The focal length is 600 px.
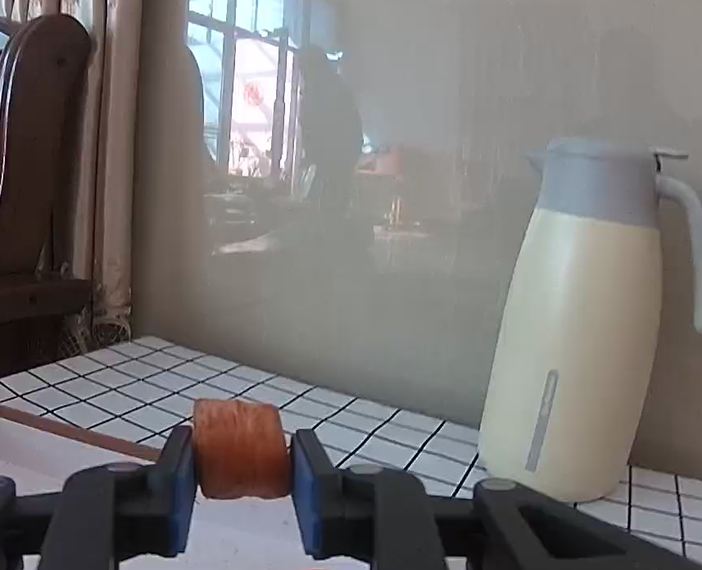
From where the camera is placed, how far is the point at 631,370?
1.419ft

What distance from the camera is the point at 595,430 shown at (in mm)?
434

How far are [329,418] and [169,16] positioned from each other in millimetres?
551

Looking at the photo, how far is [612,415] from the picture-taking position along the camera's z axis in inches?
17.11

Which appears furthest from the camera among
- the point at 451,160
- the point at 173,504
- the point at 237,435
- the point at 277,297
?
the point at 277,297

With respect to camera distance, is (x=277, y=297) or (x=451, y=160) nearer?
(x=451, y=160)

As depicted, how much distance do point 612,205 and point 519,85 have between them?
0.201 metres

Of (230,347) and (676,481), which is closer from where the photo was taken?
(676,481)

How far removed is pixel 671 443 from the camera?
0.535m

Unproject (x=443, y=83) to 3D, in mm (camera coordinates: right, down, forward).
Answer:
(100, -204, 601)

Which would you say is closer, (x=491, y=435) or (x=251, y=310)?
(x=491, y=435)

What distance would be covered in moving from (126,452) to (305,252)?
0.362m

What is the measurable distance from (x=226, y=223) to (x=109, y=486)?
2.182 feet

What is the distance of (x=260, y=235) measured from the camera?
2.327ft

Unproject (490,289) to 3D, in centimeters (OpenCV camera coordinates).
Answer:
(14.0, 0.4, 60.4)

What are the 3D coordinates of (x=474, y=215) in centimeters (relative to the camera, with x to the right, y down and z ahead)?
(12.5, -6.9, 60.4)

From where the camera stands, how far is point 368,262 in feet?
2.160

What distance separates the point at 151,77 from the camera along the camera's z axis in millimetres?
753

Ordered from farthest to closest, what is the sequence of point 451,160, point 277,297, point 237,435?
1. point 277,297
2. point 451,160
3. point 237,435

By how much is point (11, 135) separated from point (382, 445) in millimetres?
542

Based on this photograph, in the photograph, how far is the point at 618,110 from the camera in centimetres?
53.0

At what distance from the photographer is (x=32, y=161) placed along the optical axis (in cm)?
66.5

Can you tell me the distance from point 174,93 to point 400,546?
2.496 ft
